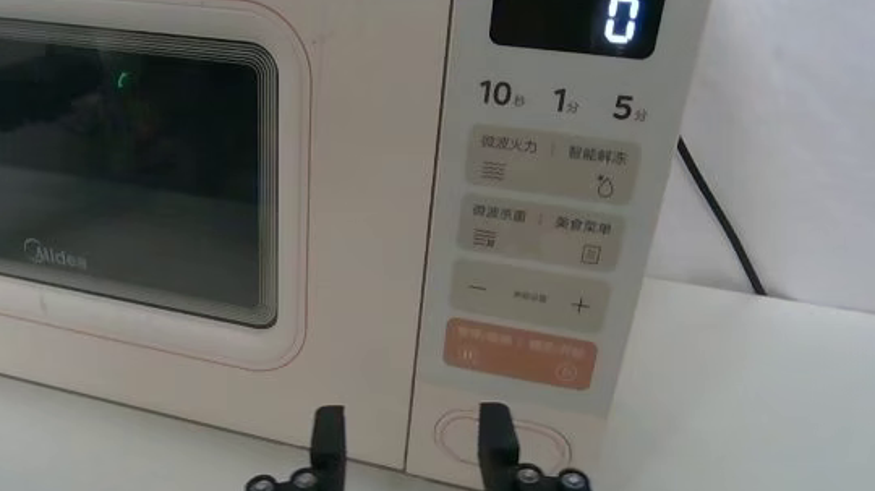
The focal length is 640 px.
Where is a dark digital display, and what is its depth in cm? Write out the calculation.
Pixel: (579, 13)
Edge pixels: (493, 6), (659, 21)
Apparent size = √((659 − 493)² + (21 − 6)²) = 167 px
True size ≈ 5.3 cm
Distance from the camera = focal length × true size ÷ apparent size = 640 × 5.3 ÷ 167 = 20.3 cm
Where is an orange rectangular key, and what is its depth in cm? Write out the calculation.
Pixel: (525, 350)
Edge pixels: (446, 340), (594, 367)
Apparent size = √((594 − 446)² + (367 − 340)²) = 150 px
True size ≈ 5.9 cm
Distance from the camera = focal length × true size ÷ apparent size = 640 × 5.9 ÷ 150 = 25.2 cm
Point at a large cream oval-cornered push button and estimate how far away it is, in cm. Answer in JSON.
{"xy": [543, 446], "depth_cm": 26.9}
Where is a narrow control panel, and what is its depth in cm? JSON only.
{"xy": [579, 148], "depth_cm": 22.2}
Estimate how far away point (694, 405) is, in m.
0.379
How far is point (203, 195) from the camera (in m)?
0.273
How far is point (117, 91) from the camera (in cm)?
26.4
